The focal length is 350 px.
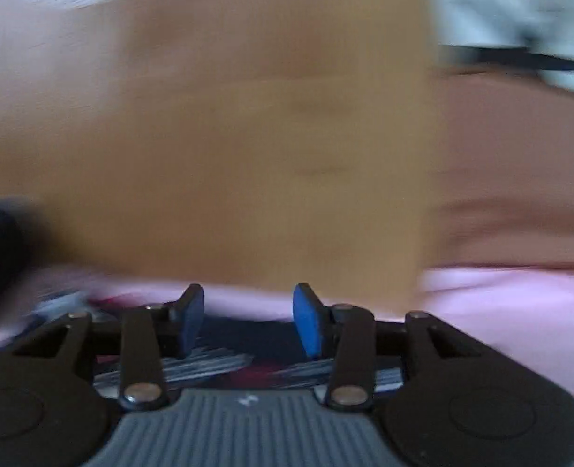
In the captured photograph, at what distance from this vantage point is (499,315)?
0.31 metres

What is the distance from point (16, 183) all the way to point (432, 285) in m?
0.51

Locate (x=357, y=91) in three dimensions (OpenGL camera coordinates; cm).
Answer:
(6.0, 11.6, -27.0)

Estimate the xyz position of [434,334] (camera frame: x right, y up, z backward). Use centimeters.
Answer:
(3.9, -2.6, -8.3)

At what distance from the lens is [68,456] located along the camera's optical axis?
0.123 ft

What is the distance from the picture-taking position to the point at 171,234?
35.5 centimetres

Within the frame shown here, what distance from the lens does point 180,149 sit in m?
0.31

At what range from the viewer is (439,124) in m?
0.27

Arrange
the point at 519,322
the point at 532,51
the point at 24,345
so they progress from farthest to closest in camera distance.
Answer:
the point at 519,322 > the point at 532,51 > the point at 24,345

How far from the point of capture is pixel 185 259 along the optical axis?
14.35 inches

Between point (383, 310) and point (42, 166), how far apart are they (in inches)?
16.56

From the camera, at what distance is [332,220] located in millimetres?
319

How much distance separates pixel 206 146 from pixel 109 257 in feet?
0.62

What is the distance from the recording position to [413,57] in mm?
251

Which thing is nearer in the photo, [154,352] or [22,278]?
[154,352]

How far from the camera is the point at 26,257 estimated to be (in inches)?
13.24

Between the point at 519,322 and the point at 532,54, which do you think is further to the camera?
the point at 519,322

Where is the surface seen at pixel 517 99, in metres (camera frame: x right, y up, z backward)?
(0.205, 0.115, -0.245)

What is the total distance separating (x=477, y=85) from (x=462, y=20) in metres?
0.06

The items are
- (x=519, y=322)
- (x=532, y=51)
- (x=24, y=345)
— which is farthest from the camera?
(x=519, y=322)

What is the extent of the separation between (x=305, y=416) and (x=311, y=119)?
265 mm

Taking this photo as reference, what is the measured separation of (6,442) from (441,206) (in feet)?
1.05

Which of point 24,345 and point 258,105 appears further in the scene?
point 258,105
